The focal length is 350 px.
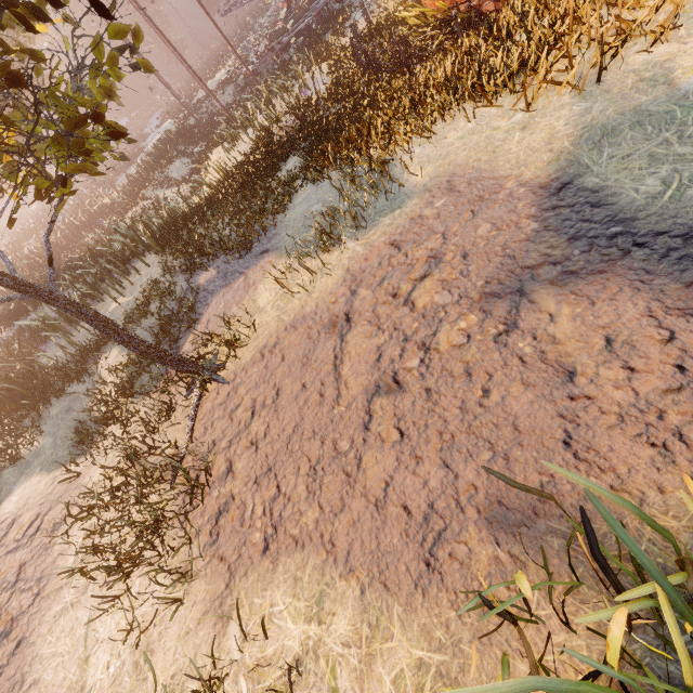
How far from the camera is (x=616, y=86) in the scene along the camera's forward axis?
3943mm

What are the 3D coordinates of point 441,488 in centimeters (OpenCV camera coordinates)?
(78, 117, 285)

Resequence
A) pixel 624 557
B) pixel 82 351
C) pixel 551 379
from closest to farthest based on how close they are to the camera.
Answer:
pixel 624 557
pixel 551 379
pixel 82 351

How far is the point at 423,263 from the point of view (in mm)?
4281

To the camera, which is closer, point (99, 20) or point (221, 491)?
point (221, 491)

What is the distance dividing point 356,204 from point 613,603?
531cm

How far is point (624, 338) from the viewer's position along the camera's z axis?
8.68 ft

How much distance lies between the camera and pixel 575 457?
2.45 meters

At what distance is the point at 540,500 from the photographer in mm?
2438

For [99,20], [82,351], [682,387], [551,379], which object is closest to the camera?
[682,387]

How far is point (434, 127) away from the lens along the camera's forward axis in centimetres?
577

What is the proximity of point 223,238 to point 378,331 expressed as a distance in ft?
18.6

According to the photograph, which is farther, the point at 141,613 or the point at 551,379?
the point at 141,613

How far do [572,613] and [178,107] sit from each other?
172 feet

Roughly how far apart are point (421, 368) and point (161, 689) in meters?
3.87

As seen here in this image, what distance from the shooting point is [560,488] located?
2.41m

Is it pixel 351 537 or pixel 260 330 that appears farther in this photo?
pixel 260 330

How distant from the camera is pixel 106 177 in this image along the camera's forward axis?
3900 cm

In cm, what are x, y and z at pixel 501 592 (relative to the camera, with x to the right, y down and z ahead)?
(104, 164, 231)

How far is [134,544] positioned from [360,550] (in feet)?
9.92

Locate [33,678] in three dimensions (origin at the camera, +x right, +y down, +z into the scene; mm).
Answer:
(-3486, 3691, 3854)

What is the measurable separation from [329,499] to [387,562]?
2.63 feet

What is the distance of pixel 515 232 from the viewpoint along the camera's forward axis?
12.2 feet
